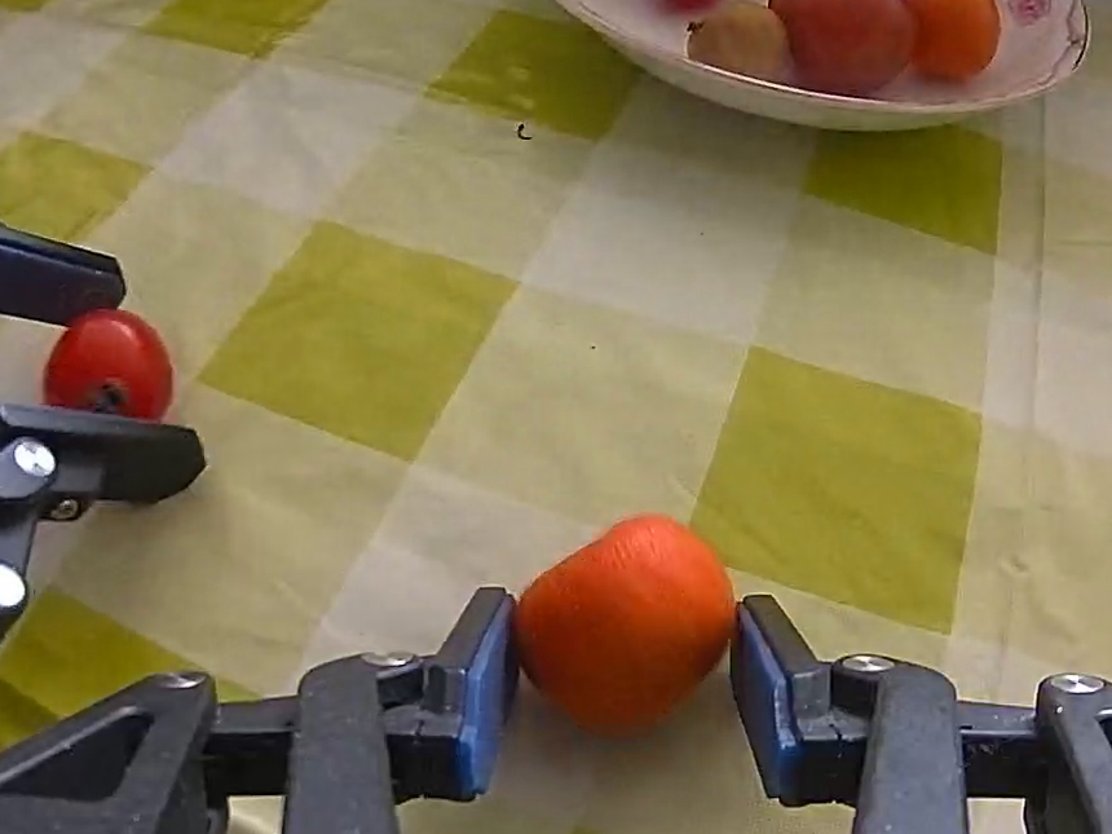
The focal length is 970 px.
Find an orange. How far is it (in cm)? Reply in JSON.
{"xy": [623, 627], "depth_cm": 12.7}
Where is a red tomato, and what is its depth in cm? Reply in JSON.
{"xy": [106, 365], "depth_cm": 16.9}
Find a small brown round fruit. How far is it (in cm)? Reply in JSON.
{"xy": [745, 39], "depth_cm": 24.1}
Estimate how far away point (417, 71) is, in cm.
27.2
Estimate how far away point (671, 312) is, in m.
0.219
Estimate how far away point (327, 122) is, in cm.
25.5
